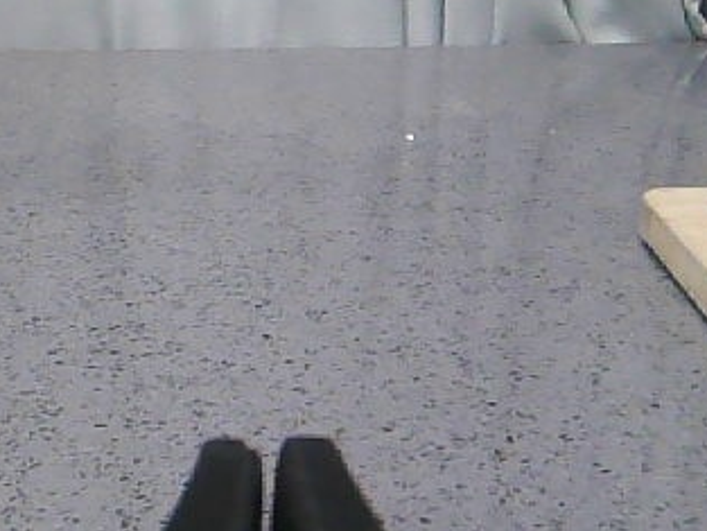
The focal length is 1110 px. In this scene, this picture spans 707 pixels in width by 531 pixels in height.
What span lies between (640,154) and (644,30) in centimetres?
24.9

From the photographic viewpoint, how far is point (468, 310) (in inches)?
15.07

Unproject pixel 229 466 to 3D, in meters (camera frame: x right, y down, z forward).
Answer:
(-0.012, 0.019, 0.105)

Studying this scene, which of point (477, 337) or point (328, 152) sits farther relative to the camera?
point (328, 152)

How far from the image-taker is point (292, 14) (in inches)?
29.07

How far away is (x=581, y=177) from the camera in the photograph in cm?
50.8

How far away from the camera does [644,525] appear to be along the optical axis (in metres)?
0.28

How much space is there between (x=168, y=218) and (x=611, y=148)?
0.22 m

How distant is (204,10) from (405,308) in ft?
1.36

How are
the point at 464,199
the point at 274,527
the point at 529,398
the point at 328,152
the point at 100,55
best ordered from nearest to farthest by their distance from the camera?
1. the point at 274,527
2. the point at 529,398
3. the point at 464,199
4. the point at 328,152
5. the point at 100,55

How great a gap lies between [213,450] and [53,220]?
36.4 cm

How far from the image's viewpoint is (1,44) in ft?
2.39

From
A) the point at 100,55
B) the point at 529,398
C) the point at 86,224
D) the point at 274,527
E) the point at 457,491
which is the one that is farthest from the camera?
the point at 100,55

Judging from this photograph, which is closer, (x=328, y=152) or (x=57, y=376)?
(x=57, y=376)

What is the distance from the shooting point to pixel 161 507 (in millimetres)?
278

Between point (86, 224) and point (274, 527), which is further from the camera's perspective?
point (86, 224)

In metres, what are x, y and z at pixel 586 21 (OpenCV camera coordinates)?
(0.157, -0.165, 0.761)

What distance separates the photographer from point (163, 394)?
1.074 feet

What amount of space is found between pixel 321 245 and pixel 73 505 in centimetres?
17.7

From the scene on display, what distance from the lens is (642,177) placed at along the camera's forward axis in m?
0.51

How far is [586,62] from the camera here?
705mm

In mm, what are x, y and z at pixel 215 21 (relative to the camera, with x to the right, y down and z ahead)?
(-93, -164, 738)
